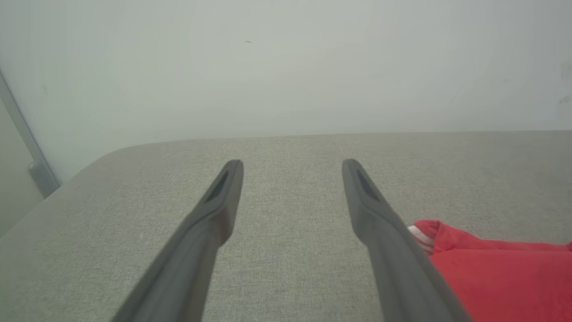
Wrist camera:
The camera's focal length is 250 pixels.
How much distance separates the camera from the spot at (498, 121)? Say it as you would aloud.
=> twenty-six inches
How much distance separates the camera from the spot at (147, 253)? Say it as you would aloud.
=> ten inches
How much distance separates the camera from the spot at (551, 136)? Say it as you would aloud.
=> seventeen inches
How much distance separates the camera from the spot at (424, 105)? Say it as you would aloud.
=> twenty-five inches
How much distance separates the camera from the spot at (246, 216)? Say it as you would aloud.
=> twelve inches
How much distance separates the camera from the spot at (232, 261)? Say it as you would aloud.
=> ten inches
